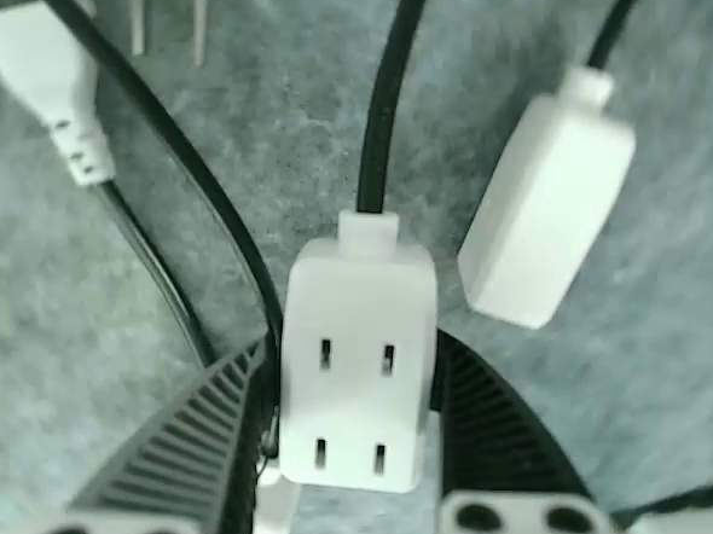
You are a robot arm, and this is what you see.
Input: Of point (24, 369) and the white outlet socket located at (355, 372), which lies nearer to the camera? Answer in a sentence.
Output: Comparing point (24, 369) with the white outlet socket located at (355, 372), the nearer to the camera is the white outlet socket located at (355, 372).
Input: Of point (317, 187) and the loose white plug located at (50, 70), is the latter farther from the camera?
Output: no
Input: From this vantage point, how far off is point (121, 274)? Answer in a sentence.
Output: The estimated depth of point (121, 274) from the camera is 14.9 cm.
Input: How far is the loose white plug located at (50, 70) from point (684, 471)? Answer in a sentence.
Output: The straight-line distance between the loose white plug located at (50, 70) and point (684, 471) is 23.1 cm.
Input: Is point (684, 471) located more distant from the camera compared to point (351, 350)?
Output: yes
Input: the depth at point (160, 24)? Tell me briefly.
Output: Point (160, 24) sits 12.3 cm from the camera.
Input: Tell me how far into the scene point (201, 54) sits, measured from the camera. Tell me briefly.
Output: Point (201, 54) has a depth from the camera of 12.6 cm.
